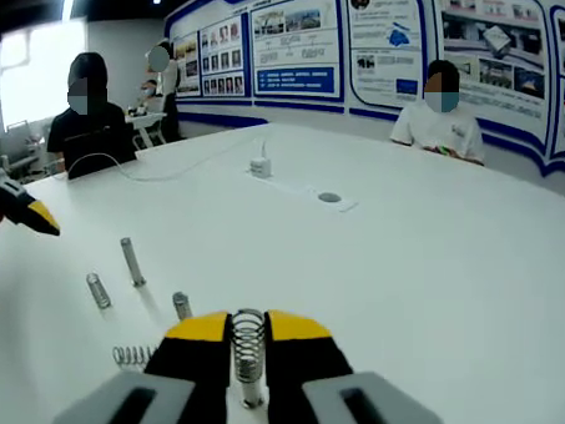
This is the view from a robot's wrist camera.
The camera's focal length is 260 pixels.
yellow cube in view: false
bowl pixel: not visible
